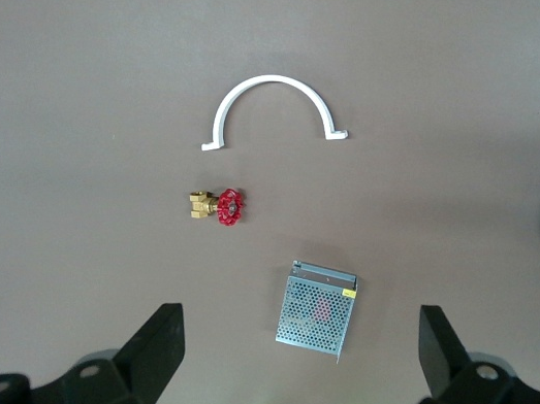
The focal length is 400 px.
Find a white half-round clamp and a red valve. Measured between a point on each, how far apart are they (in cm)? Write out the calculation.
White half-round clamp: at (218, 125), depth ~ 53.9 cm
Red valve: at (230, 203), depth ~ 55.3 cm
Difference in the image plane ~ 10.7 cm
Depth difference = 55.3 - 53.9 = 1.4 cm
Straight-line distance = sqrt(difference in the image plane**2 + depth difference**2) = sqrt(10.7**2 + 1.4**2) = 10.8 cm
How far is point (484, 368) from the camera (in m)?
0.106
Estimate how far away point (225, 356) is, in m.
0.644
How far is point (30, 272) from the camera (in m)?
0.641
